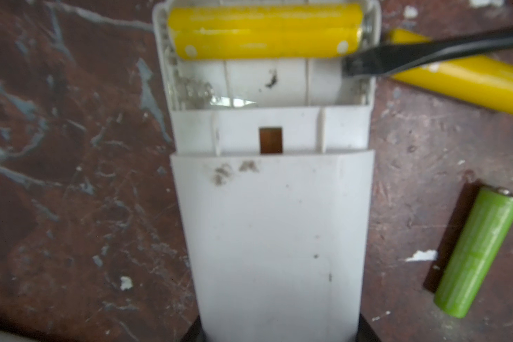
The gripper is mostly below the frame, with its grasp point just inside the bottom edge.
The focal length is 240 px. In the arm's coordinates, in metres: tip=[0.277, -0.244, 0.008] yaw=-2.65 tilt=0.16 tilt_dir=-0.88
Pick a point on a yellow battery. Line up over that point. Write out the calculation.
Yellow battery: pixel (259, 31)
Going straight down, the gripper lands at: (283, 328)
Gap right in the image ≈ -0.005 m
Gap up in the image ≈ 0.094 m
Image right, in the arm's axes = (cos(yaw), sin(yaw)) = (cos(-2.65), sin(-2.65)) = (-0.882, -0.472)
Image up, in the arm's axes = (-sin(yaw), cos(yaw)) = (0.472, -0.882)
Move = gap right × image right + gap up × image up = -0.005 × (-0.882, -0.472) + 0.094 × (0.472, -0.882) = (0.049, -0.081) m
Goal = tip + move = (0.277, -0.244) + (0.049, -0.081) = (0.326, -0.325) m
Length of the move = √(0.049² + (-0.081)²) = 0.095 m
Lined up before the move (within 0.02 m)? 0.095 ≥ 0.02, so no
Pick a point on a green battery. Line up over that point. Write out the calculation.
Green battery: pixel (496, 206)
Going straight down, the gripper lands at: (283, 328)
Gap right in the image ≈ 0.065 m
Gap up in the image ≈ 0.053 m
Image right, in the arm's axes = (cos(yaw), sin(yaw)) = (cos(-2.65), sin(-2.65)) = (-0.882, -0.472)
Image up, in the arm's axes = (-sin(yaw), cos(yaw)) = (0.472, -0.882)
Move = gap right × image right + gap up × image up = 0.065 × (-0.882, -0.472) + 0.053 × (0.472, -0.882) = (-0.032, -0.077) m
Goal = tip + move = (0.277, -0.244) + (-0.032, -0.077) = (0.245, -0.321) m
Length of the move = √((-0.032)² + (-0.077)²) = 0.083 m
Lined up before the move (within 0.02 m)? 0.083 ≥ 0.02, so no
